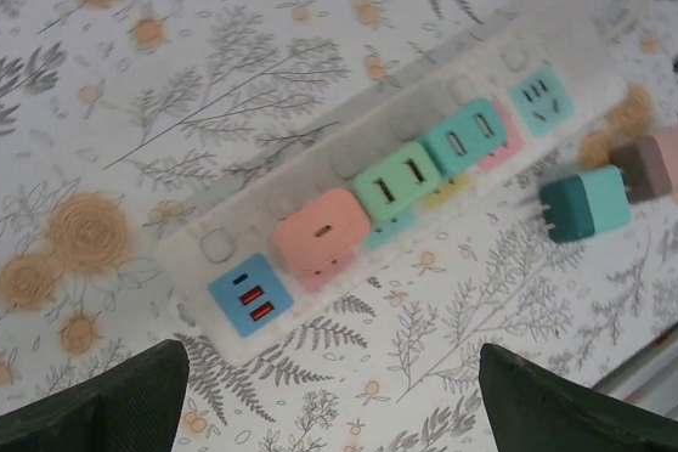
(1) Which of the teal square plug at column 468, row 136 or the pink square plug at column 321, row 229 would come nearer the other if slid rightward in the camera's view?
Solution: The pink square plug
(2) If this photo were rotated 90 degrees counterclockwise, would the teal square plug at column 468, row 136 end up above or below the loose pink plug at column 662, row 160?
Solution: Below
(3) I want a half-size crop that includes the loose teal plug at column 587, row 202. Which half do I discard, left or right?
Solution: Left
(4) With y measured upward from the image's bottom edge, is the y of the pink square plug at column 321, row 229 greater than the y of the loose pink plug at column 662, row 160?
Solution: No
(5) A curtain drawn across the picture starting from the right side would cover which first, the loose teal plug at column 587, row 202 or the pink square plug at column 321, row 229?
Solution: The loose teal plug
(6) If a marble started at the loose pink plug at column 662, row 160 and rolled straight toward the left edge of the photo, would it cross the photo's centre line?
Solution: Yes
